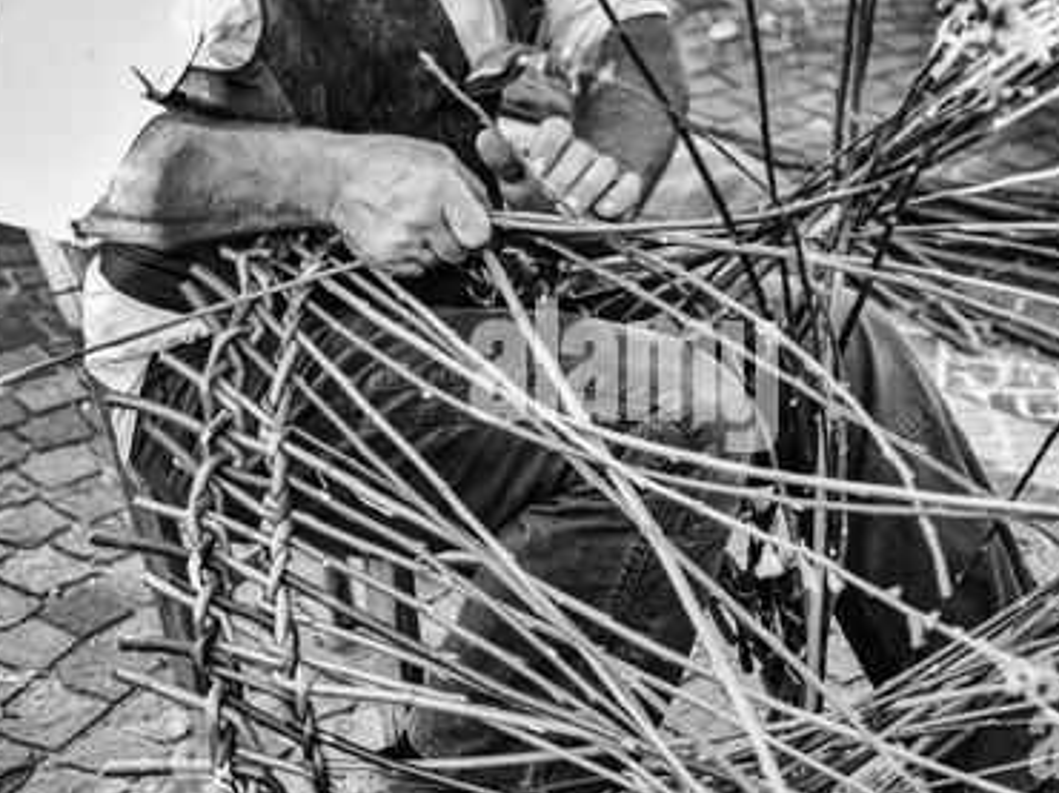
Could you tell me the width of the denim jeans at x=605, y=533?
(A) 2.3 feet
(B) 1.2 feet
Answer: B
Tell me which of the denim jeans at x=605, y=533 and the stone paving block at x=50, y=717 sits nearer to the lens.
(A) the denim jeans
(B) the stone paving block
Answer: A
